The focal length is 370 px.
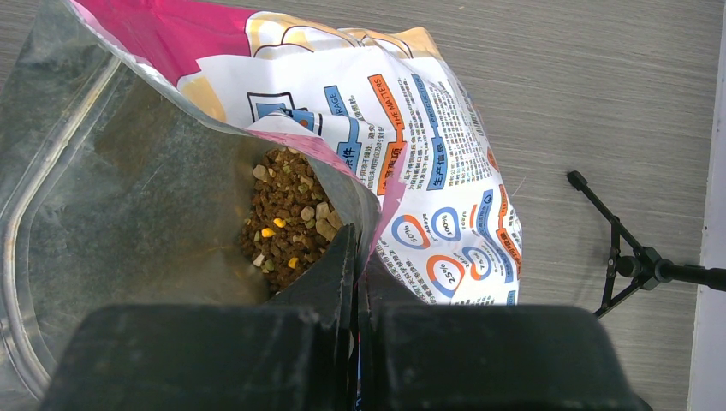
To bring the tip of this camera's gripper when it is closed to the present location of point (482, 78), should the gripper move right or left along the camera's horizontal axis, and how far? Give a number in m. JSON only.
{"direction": "right", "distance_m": 0.137}

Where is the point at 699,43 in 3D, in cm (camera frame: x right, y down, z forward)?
(41.0, -20.0, 45.0)

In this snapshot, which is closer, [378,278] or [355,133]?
[378,278]

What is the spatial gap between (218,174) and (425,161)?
0.134 metres

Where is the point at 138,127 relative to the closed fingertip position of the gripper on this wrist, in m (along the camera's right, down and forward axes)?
(-0.095, -0.051, 0.009)

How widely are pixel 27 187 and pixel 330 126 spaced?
0.372 ft

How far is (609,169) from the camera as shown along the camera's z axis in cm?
43.3

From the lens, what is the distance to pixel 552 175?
426 mm

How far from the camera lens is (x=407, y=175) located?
0.154 m

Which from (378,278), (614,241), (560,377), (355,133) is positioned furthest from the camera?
(614,241)

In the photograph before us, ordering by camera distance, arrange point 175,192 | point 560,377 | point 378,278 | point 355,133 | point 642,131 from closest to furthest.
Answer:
point 560,377, point 378,278, point 355,133, point 175,192, point 642,131

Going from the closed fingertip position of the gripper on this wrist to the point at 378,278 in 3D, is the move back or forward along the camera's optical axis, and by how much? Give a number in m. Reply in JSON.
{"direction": "back", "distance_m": 0.047}

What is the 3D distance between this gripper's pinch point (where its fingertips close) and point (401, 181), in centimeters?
3.3

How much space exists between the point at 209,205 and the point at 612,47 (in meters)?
0.484

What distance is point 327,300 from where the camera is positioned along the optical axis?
86 millimetres

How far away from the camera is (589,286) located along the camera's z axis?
42.6cm

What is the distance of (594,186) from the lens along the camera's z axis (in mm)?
431

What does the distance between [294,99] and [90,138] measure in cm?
8.2

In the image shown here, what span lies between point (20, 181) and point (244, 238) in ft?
0.492

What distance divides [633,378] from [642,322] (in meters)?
0.067

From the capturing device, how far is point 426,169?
15.9 centimetres

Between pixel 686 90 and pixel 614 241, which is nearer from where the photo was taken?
pixel 614 241

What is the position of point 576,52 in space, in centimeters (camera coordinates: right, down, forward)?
(25.0, -18.2, 43.3)

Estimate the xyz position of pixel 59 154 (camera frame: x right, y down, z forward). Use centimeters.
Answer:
(-11.5, -2.0, 13.7)

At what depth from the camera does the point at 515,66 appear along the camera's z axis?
0.425m

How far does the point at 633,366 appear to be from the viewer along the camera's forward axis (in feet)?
1.414
